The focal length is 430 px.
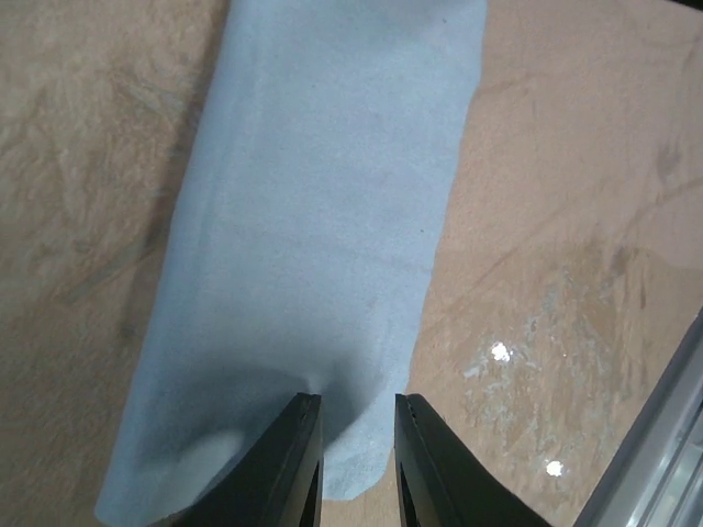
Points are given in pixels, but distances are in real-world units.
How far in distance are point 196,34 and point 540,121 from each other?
4.18 inches

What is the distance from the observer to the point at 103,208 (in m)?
0.073

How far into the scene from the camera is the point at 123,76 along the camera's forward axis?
73 mm

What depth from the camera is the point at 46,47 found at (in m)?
0.067

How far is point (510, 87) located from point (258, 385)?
110 mm

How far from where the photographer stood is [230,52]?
0.271ft

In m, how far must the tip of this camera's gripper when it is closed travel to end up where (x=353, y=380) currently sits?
0.010

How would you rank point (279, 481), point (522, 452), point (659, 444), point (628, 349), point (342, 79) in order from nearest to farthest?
point (279, 481) < point (342, 79) < point (522, 452) < point (628, 349) < point (659, 444)

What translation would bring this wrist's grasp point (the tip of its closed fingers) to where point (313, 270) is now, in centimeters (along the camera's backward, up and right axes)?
(0.0, 3.3, -1.0)

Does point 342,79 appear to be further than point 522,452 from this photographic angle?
No

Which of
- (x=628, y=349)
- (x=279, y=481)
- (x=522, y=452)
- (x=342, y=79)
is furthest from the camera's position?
(x=628, y=349)

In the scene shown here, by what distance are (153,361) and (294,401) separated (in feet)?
0.093

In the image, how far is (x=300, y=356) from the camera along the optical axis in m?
0.095

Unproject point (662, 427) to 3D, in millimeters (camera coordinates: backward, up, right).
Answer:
(-212, -81, 155)

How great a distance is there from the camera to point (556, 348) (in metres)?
0.151

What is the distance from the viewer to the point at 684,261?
0.673 ft

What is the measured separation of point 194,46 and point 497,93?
0.085 metres

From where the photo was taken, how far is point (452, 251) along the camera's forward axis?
119mm

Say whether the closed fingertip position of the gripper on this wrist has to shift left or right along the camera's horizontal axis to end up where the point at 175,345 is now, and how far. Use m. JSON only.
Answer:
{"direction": "left", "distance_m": 0.035}

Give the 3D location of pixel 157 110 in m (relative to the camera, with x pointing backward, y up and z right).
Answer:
(-0.077, 0.028, -0.035)

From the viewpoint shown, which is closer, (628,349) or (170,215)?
(170,215)

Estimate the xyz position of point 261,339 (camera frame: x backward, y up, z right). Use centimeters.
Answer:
(-9.0, -1.6, -1.9)

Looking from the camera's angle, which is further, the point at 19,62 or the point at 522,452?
the point at 522,452

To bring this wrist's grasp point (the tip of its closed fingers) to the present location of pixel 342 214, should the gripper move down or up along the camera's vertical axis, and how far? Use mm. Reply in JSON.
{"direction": "up", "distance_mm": 45}

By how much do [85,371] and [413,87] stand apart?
3.72 inches

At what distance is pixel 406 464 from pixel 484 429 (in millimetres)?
59

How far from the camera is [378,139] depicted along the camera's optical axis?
0.103 metres
